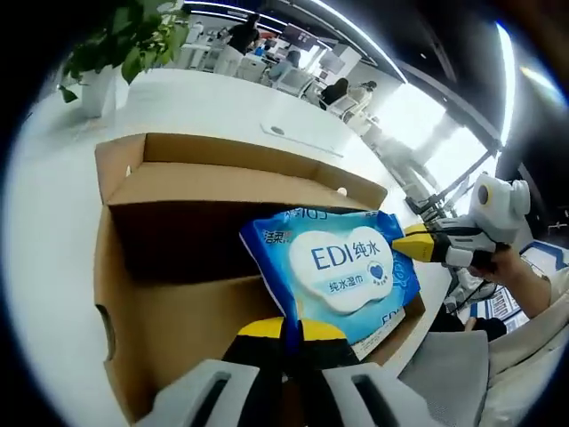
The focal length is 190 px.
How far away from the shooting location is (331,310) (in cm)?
12.1

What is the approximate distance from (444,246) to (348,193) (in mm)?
173

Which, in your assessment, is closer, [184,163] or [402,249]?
[402,249]

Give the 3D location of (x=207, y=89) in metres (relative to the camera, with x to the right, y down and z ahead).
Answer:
(-0.282, -0.469, 0.433)

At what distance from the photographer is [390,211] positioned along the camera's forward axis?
533 mm

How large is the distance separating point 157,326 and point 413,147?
4.965 meters

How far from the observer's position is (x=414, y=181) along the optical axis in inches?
74.79

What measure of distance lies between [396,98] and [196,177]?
550.0cm

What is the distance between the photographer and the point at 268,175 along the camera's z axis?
0.835 feet

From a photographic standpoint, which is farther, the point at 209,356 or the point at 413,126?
the point at 413,126

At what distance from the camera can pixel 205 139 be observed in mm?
211

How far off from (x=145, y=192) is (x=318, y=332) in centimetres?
14.5

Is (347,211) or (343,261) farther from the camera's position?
(347,211)

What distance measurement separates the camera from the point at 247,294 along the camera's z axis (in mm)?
181

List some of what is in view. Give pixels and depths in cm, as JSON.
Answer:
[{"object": "wipes pack", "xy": [343, 271], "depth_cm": 13.8}, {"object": "shoe box", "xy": [169, 267], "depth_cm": 14.6}]

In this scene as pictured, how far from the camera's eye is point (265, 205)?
14.2cm

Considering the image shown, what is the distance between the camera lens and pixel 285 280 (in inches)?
4.46

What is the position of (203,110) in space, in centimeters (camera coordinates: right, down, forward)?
(-21.8, -29.3, 34.3)
